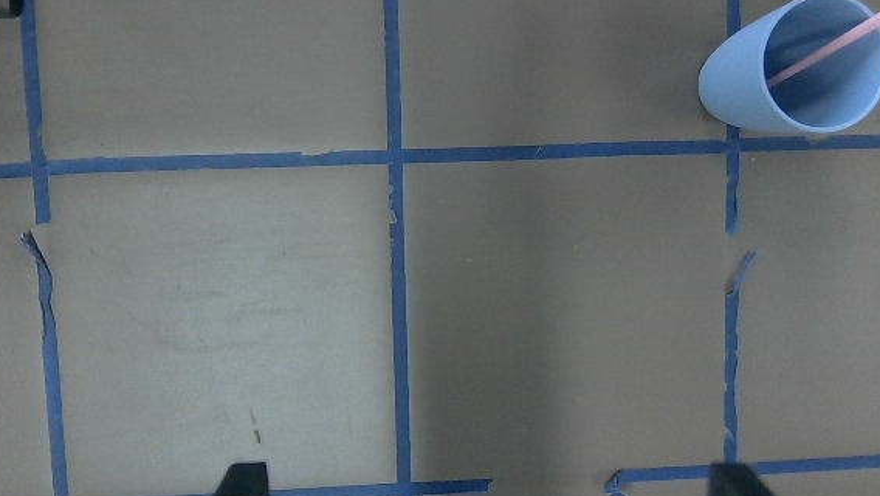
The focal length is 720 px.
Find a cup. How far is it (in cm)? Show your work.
Position in the image: (823, 99)
Opposite edges: (794, 0), (794, 134)
Size in the image = 134 − 0 = 134 px
True size ≈ 7.8 cm
Distance = focal length × true size ÷ size in the image = 720 × 7.8 ÷ 134 = 41.9 cm
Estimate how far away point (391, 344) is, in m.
0.51
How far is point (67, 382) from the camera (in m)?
0.50
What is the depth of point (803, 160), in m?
0.52
